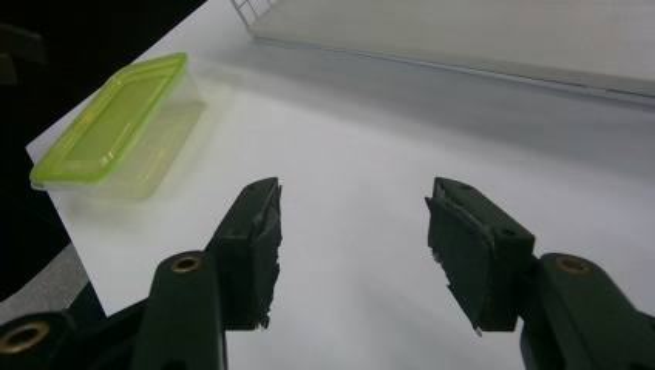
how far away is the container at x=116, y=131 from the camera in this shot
27.5cm
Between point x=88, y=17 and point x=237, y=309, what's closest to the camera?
point x=237, y=309
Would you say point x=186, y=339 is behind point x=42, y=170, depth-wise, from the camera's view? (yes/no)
no
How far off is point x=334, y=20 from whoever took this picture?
32.1cm
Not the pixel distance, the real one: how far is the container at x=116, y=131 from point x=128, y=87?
7.3cm
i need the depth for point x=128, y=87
32.4cm
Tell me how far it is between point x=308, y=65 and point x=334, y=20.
5.3cm
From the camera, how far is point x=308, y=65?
31.3cm
